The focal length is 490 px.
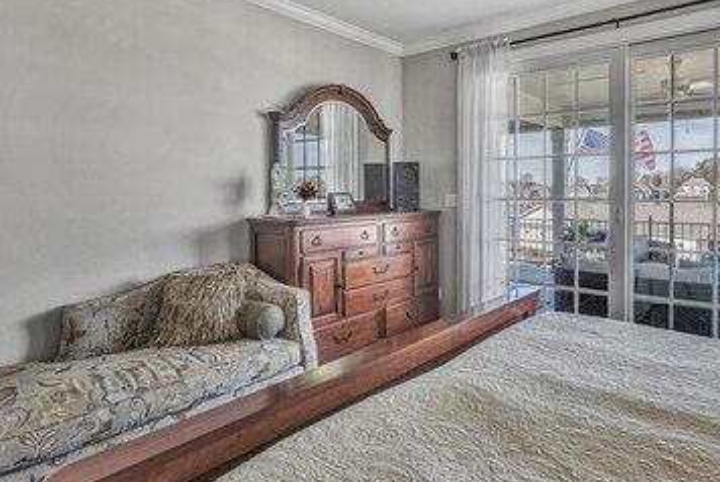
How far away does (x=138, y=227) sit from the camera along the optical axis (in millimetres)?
3066

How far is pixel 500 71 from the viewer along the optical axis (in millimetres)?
3723

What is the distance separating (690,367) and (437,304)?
2846mm

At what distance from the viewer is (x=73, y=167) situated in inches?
111

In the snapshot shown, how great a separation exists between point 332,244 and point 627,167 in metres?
2.08

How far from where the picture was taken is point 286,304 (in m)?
2.92

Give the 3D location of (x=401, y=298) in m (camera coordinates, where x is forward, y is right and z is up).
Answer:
(3.91, 0.36, -0.45)

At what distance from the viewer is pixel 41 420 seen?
2061 millimetres

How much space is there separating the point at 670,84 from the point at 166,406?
3.40 metres

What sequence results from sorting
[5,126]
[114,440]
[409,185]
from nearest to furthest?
1. [114,440]
2. [5,126]
3. [409,185]

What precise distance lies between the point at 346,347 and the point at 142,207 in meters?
1.53

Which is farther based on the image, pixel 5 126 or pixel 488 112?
pixel 488 112

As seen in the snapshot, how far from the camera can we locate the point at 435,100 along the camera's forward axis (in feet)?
14.0

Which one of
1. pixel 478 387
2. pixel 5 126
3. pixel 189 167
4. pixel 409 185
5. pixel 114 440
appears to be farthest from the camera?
pixel 409 185

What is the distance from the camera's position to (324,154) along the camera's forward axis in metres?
3.83

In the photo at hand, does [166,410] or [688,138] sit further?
[688,138]

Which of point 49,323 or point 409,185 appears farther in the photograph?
point 409,185

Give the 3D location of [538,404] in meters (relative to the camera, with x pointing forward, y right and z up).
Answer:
(1.27, 0.49, -0.43)

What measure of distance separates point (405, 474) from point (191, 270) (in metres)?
2.45

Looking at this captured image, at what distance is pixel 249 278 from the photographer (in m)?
3.11

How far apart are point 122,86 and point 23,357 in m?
1.48

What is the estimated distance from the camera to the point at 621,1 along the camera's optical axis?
3.06 metres

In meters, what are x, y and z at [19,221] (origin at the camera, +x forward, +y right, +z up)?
(2.69, -1.60, 0.10)
